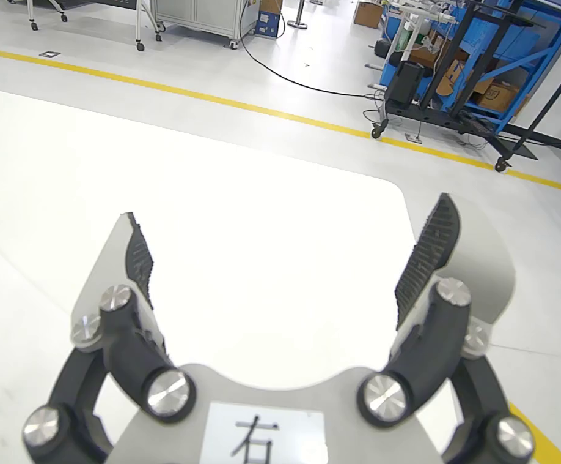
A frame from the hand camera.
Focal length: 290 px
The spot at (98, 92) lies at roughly 1781 mm from the camera.
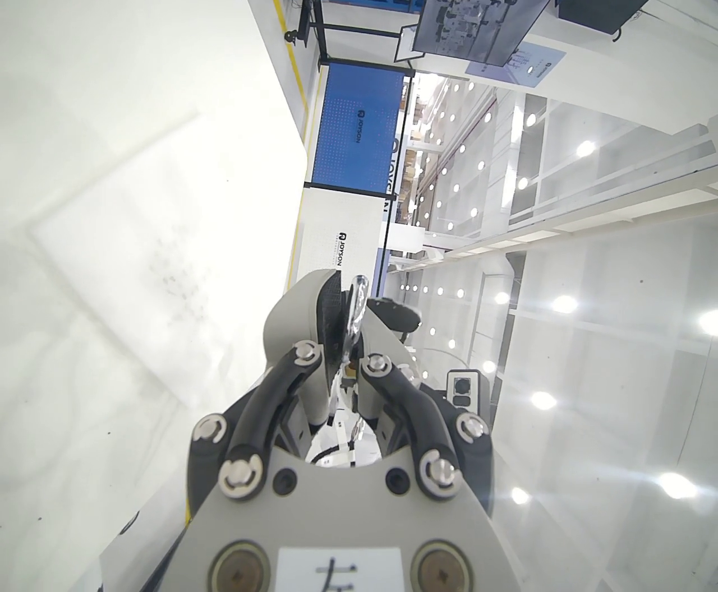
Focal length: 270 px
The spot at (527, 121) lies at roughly 5179 mm from the camera.
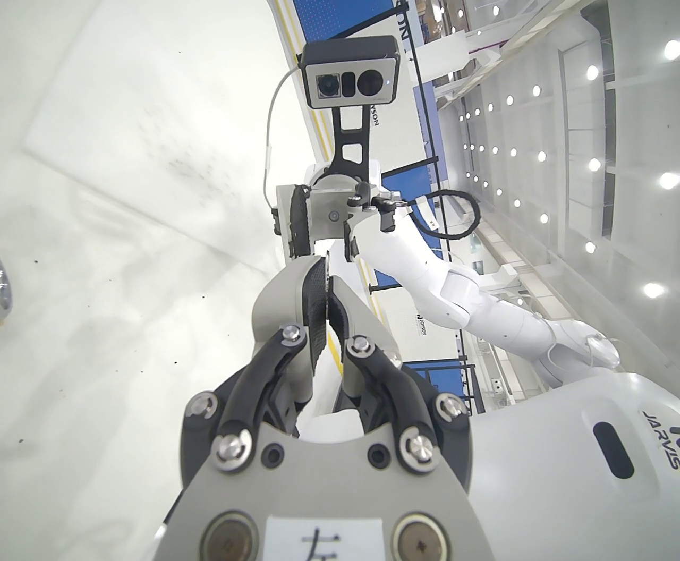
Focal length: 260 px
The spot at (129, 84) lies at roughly 222 mm from the camera.
